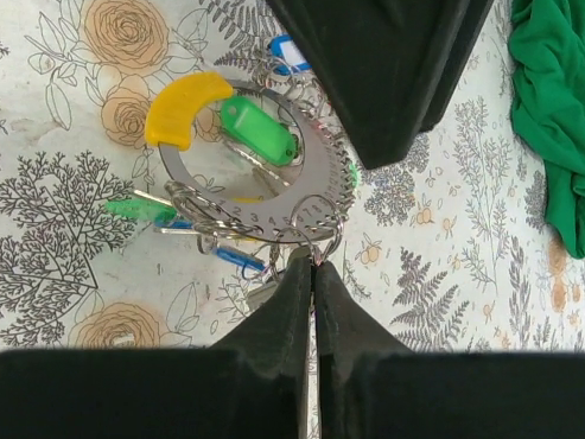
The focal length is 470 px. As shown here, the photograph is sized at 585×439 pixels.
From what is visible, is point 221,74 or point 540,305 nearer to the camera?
point 221,74

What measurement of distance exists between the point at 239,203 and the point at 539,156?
0.368m

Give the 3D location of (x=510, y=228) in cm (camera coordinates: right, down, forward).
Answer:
(19.1, 0.8, 39.7)

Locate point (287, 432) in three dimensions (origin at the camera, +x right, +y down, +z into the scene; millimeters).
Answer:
(-1, 27, 58)

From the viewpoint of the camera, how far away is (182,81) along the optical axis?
181 millimetres

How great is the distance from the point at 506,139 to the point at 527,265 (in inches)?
4.57

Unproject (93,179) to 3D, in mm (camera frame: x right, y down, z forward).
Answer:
(-89, -18, 212)

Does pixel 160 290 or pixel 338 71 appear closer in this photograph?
pixel 338 71

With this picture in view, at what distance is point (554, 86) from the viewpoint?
14.74 inches

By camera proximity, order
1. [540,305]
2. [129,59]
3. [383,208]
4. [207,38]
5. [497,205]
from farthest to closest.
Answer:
[540,305], [497,205], [383,208], [207,38], [129,59]

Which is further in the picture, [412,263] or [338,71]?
[412,263]

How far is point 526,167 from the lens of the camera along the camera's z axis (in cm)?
41.3

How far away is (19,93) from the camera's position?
196 millimetres

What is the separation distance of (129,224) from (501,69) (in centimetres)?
33.7

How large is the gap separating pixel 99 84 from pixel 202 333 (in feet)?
0.424

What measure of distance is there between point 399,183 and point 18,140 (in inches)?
8.85

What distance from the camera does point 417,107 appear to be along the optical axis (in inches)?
4.10

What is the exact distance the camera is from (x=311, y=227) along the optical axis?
0.169m

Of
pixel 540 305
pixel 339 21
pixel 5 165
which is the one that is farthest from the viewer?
pixel 540 305

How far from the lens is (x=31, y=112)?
0.650ft

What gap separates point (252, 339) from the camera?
0.274ft

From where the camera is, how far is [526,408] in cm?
3.1

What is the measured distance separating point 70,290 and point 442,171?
26.0cm
